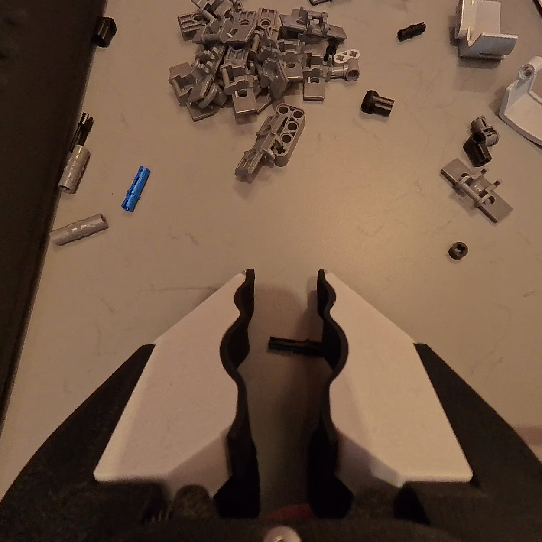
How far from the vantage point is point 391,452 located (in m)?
0.062

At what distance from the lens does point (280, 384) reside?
14.4cm

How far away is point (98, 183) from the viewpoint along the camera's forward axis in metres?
0.186

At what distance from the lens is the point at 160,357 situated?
8.8 cm

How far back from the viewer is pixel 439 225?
17.1 cm

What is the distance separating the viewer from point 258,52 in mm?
201

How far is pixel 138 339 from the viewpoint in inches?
6.06

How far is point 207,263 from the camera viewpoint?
167 mm

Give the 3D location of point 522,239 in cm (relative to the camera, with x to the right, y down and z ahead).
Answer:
(12.1, -1.3, 16.6)

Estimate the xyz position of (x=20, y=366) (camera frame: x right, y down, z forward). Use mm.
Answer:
(-107, 43, 151)

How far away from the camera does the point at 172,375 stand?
0.082m
